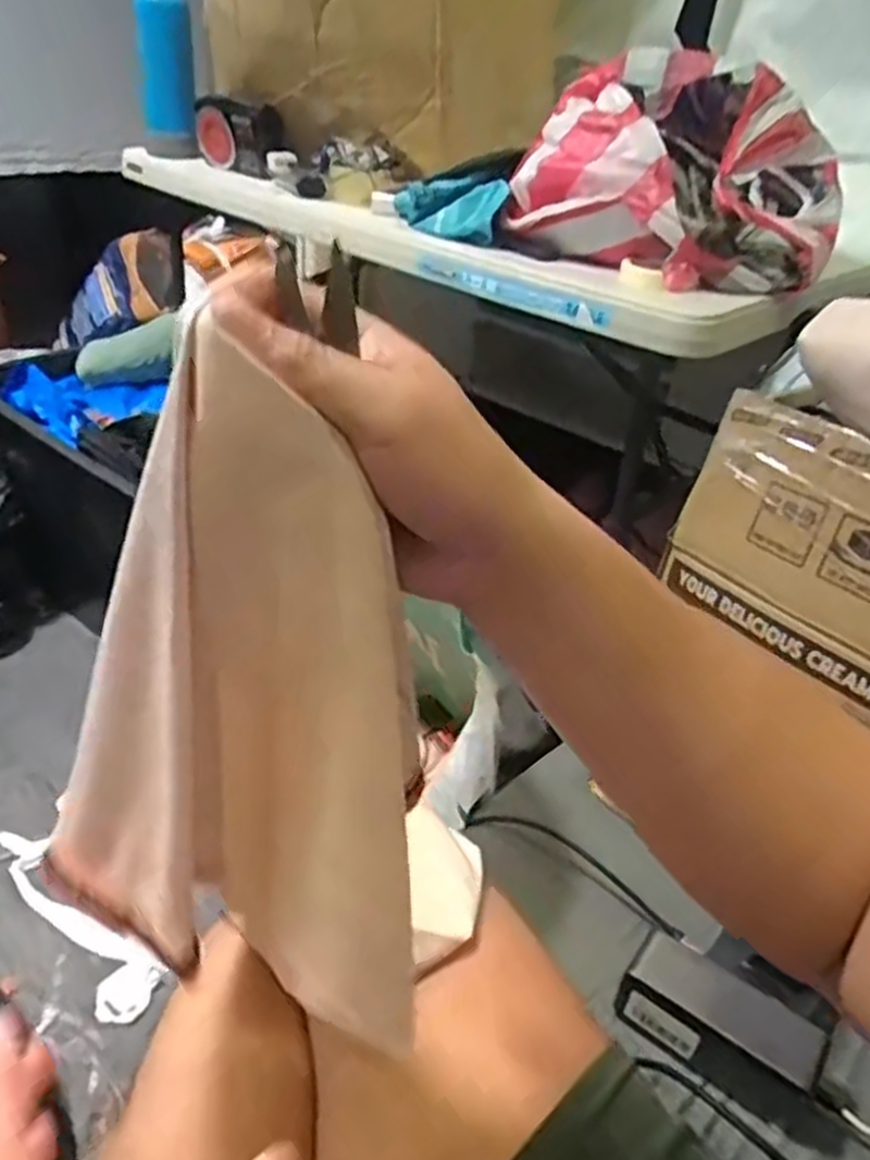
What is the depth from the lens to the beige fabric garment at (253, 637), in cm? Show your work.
Opposite edges: (201, 310), (404, 1050)
Real size parallel to the image plane: about 25.5 cm
Size in pixels = sqrt((404 - 201)^2 + (1050 - 310)^2) = 767 px
Focal length: about 830 px
Depth = focal length * real size / size in pixels = 830 * 25.5 / 767 = 27.6 cm
